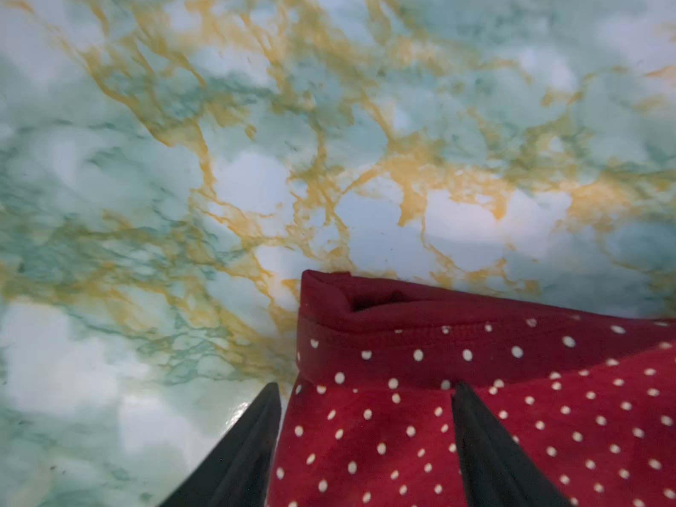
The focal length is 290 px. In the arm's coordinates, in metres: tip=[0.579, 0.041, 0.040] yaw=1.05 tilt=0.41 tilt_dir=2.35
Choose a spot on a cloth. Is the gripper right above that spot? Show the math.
Cloth: at (624, 401)
Going straight down, the gripper lands at: (357, 384)
Gap right in the picture ≈ 0.118 m
Gap up in the picture ≈ -0.021 m
Picture right, in the arm's axes = (cos(yaw), sin(yaw)) = (cos(1.05), sin(1.05)) = (0.498, 0.867)
Picture up, in the arm's axes = (-sin(yaw), cos(yaw)) = (-0.867, 0.498)
Move = gap right × picture right + gap up × picture up = 0.118 × (0.498, 0.867) + (-0.021) × (-0.867, 0.498) = (0.077, 0.092) m
Goal = tip + move = (0.579, 0.041) + (0.077, 0.092) = (0.656, 0.133) m
Length of the move = √(0.077² + 0.092²) = 0.120 m
Lined up (within 0.02 m)? 0.120 ≥ 0.02, so no
